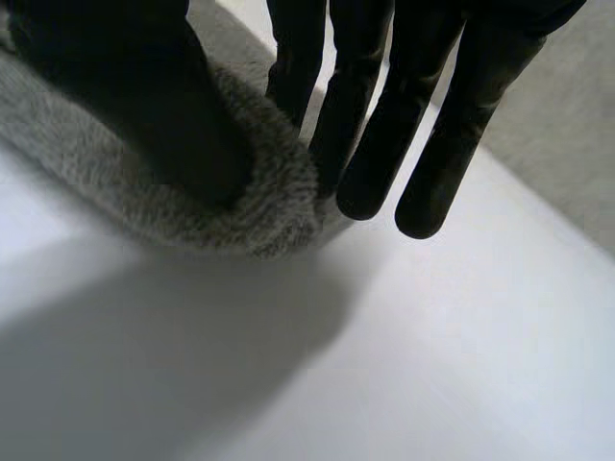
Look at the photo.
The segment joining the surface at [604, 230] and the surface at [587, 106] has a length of 19.5 cm.
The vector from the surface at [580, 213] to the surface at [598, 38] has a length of 25.4 cm.
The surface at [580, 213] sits 59.6 cm from the camera.
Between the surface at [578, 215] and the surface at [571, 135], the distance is 12.7 cm.
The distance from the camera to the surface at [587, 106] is 55.3 cm.
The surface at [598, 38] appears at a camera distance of 52.6 cm.
